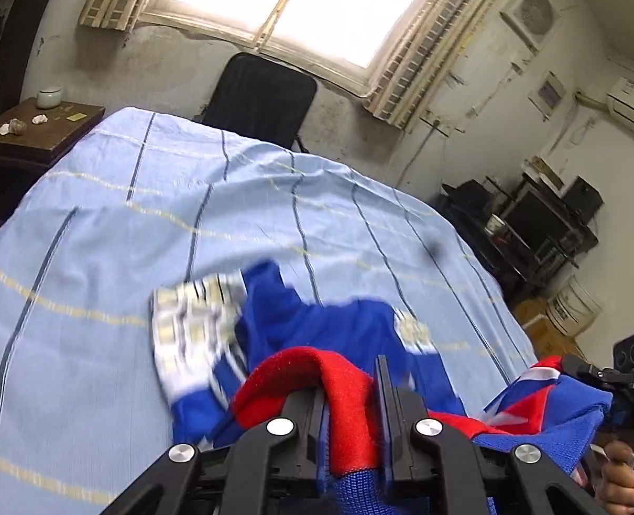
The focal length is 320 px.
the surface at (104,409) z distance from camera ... 7.4 inches.
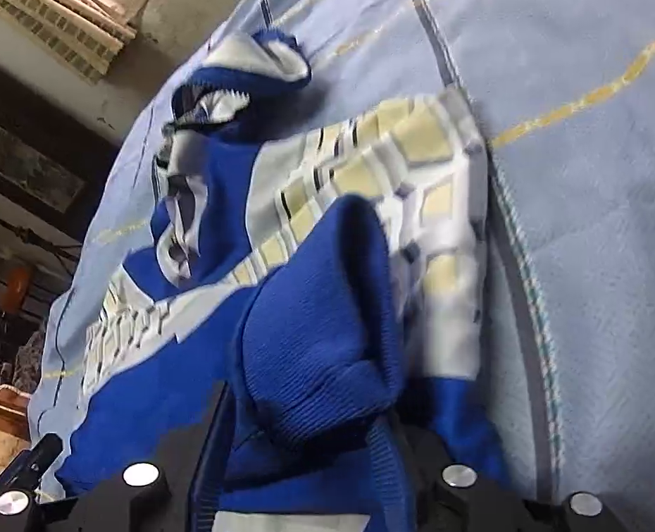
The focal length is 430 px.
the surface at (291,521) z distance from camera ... 5.4 inches.
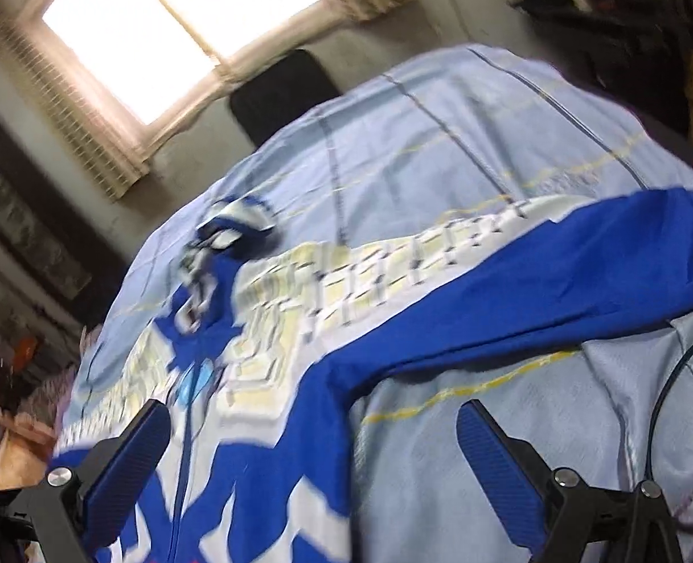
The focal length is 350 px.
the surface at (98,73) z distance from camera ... 44.8 inches.
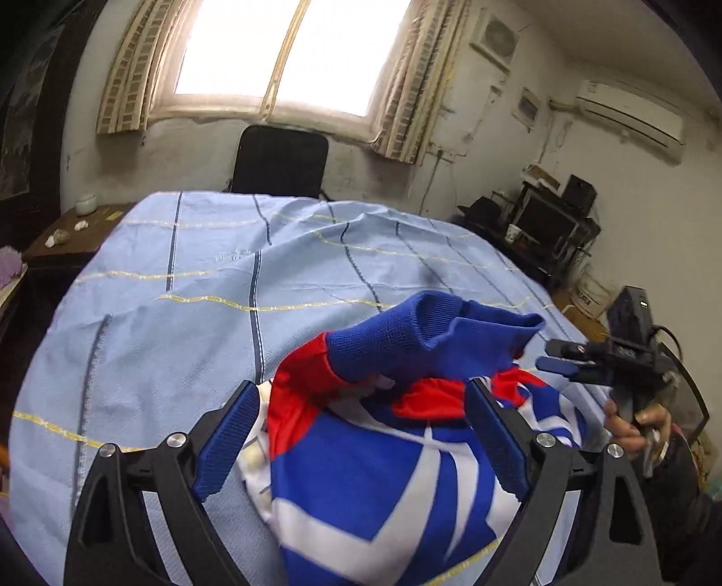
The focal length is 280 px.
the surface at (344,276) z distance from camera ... 15.8 inches.
